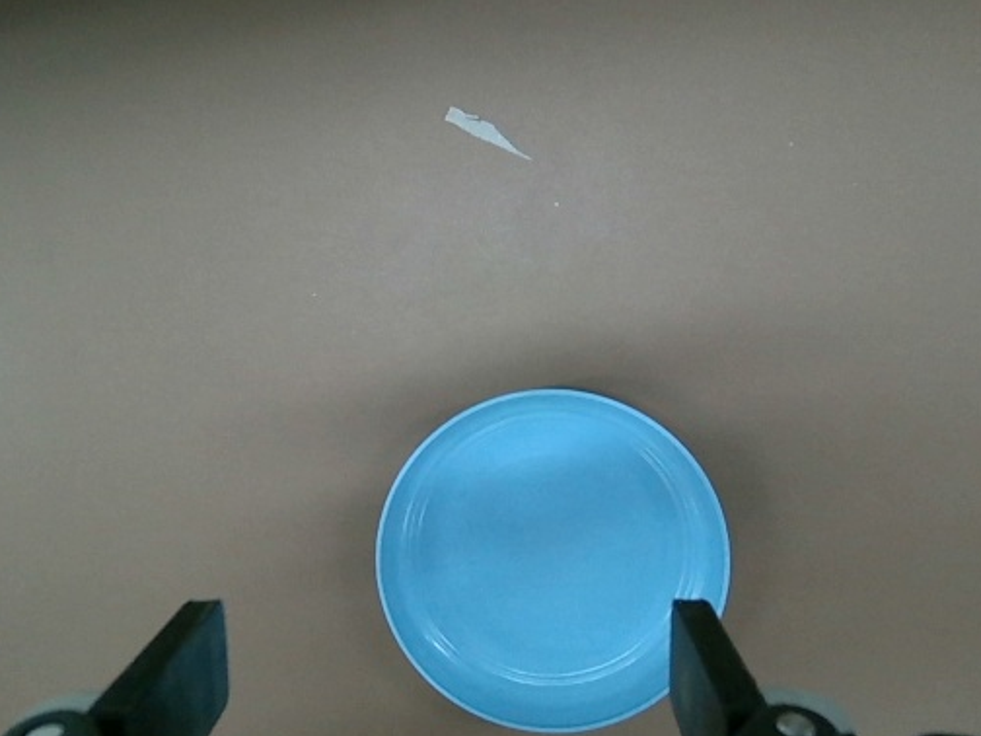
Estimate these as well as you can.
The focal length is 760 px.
For alignment with the blue plate at pixel <545, 526>, what lateral step should the arm take? (in cm) Roughly is fine. right by 4 cm
Estimate the distance from the camera to the blue plate at pixel <545, 526>. (in cm) Roughly is fine. 44 cm
